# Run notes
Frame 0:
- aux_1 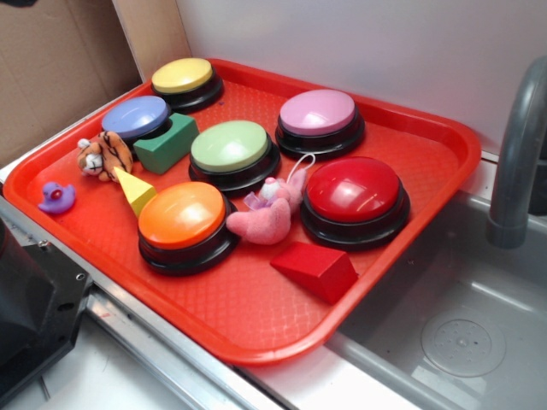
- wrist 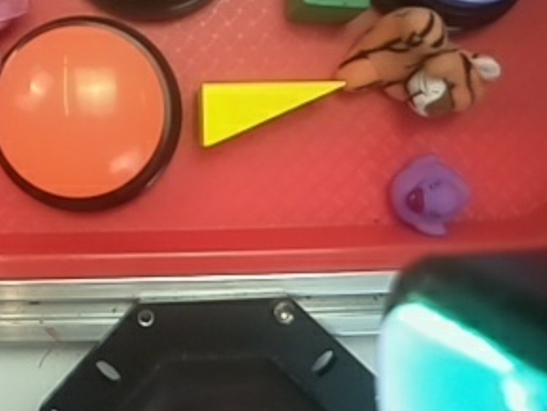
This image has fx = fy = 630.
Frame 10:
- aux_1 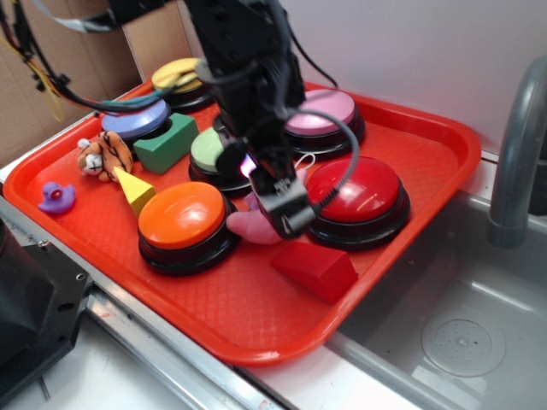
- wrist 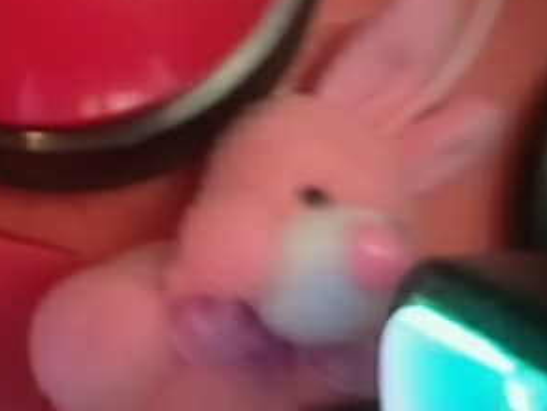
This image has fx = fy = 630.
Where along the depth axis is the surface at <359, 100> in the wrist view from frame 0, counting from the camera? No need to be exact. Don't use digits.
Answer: Twenty-nine centimetres
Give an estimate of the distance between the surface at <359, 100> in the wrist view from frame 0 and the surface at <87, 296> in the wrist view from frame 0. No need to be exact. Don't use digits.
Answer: Fifteen centimetres
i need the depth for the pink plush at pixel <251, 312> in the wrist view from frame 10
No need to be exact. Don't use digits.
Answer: Seven centimetres
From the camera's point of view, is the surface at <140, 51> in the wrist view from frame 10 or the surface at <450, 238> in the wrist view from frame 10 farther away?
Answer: The surface at <450, 238> in the wrist view from frame 10
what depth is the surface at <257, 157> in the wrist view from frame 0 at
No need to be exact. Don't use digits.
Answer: Twenty-eight centimetres
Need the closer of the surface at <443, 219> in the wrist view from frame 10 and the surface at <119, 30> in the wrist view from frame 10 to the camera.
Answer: The surface at <119, 30> in the wrist view from frame 10
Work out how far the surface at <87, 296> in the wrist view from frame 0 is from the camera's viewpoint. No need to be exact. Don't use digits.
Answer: Twenty-seven centimetres
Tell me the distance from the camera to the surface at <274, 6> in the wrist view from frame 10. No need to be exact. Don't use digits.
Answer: Eight centimetres
